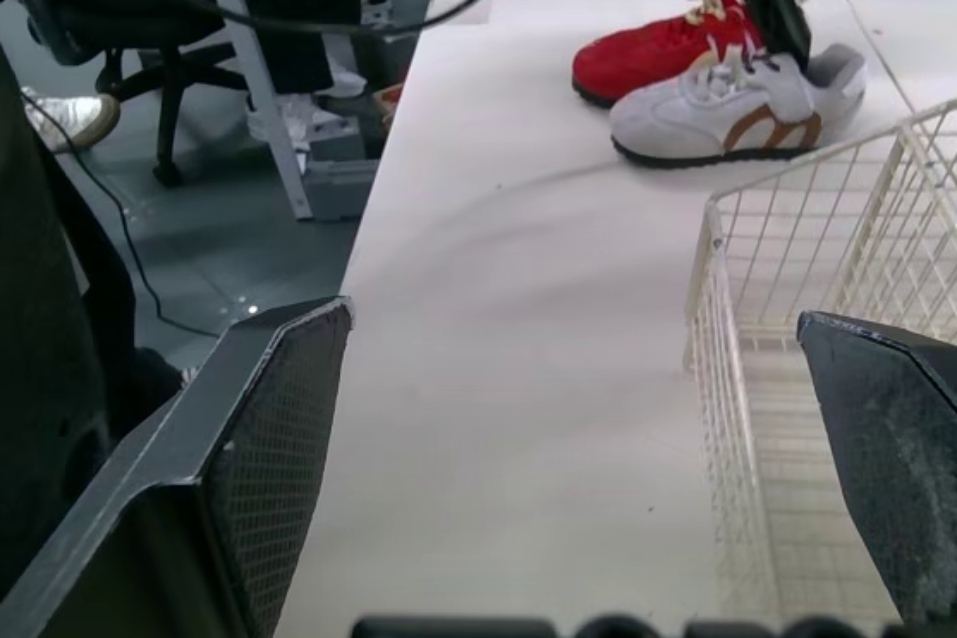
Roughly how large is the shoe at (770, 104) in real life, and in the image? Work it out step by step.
Actual size ~ 16.3 cm
Edge pixels: (610, 120), (863, 95)
Size in pixels = sqrt((863 - 610)**2 + (120 - 95)**2) = 254 px
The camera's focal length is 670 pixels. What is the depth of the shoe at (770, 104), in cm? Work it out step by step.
Distance = focal length * actual size / size in pixels = 670 * 16.3 / 254 = 43.0 cm
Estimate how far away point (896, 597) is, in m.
0.074
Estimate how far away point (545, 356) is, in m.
0.325
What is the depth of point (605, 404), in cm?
30.3
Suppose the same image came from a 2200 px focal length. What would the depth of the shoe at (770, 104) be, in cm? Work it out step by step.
Distance = focal length * actual size / size in pixels = 2200 * 16.3 / 254 = 141.2 cm
